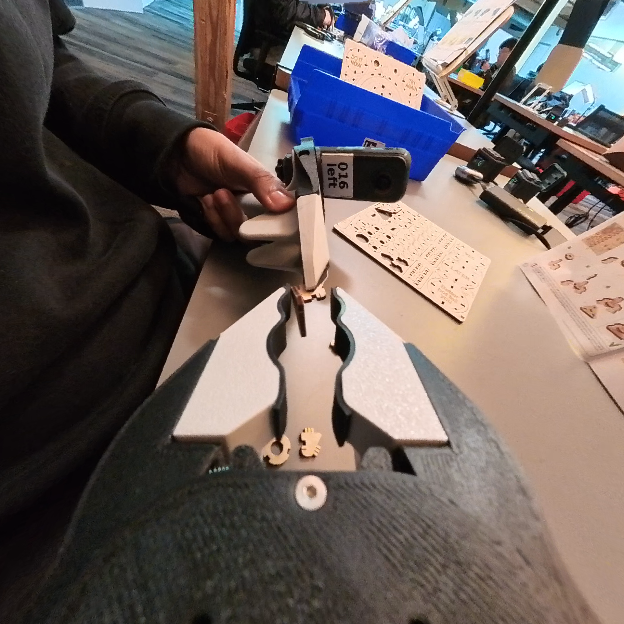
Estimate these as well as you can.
Query: Looking at this photo, what's the depth of the spot at (198, 8) (inches)?
Result: 51.3 inches.
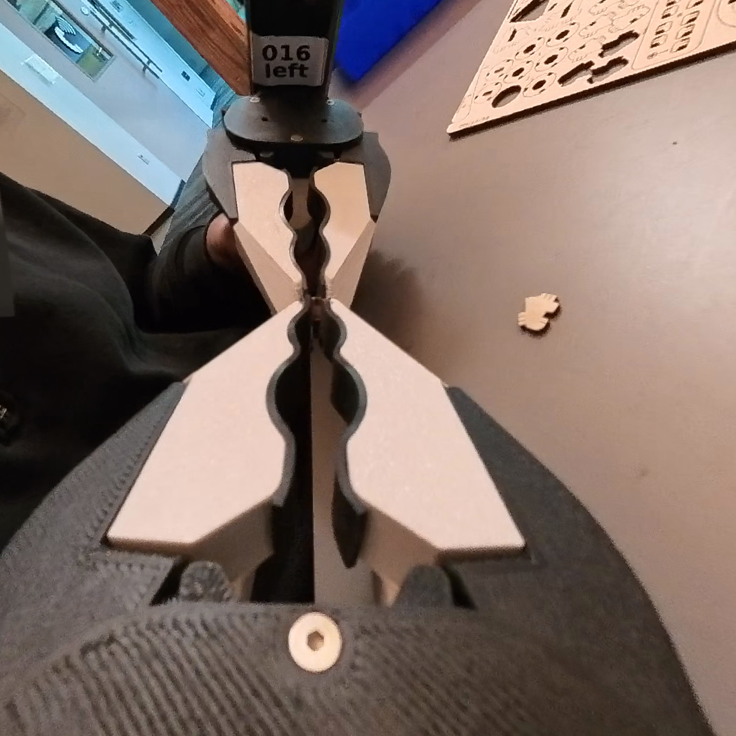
Query: Looking at this photo, what's the depth of the spot at (666, 136) (inches)?
Result: 7.5 inches.
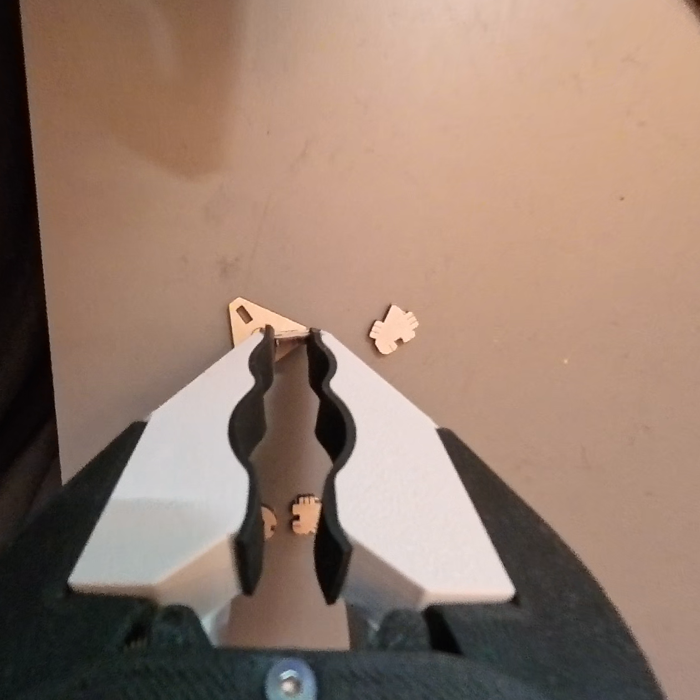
Query: Looking at this photo, what's the depth of the spot at (529, 582) (inches)?
Result: 2.6 inches.
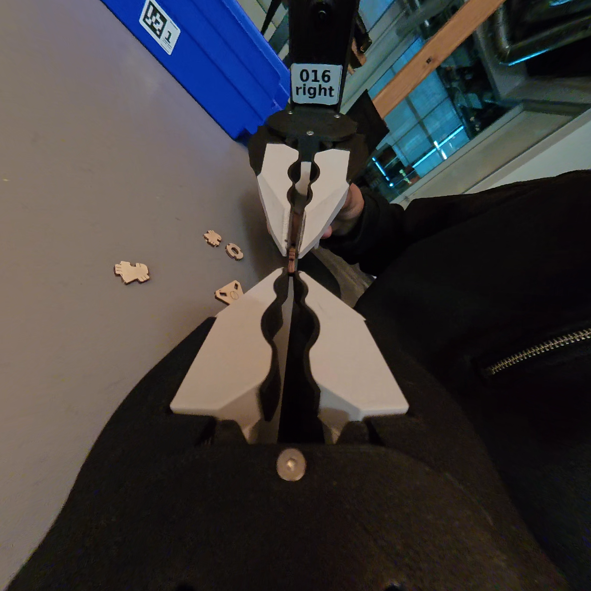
Query: Looking at this photo, what's the depth of the spot at (60, 175) (inches)?
Result: 5.6 inches.
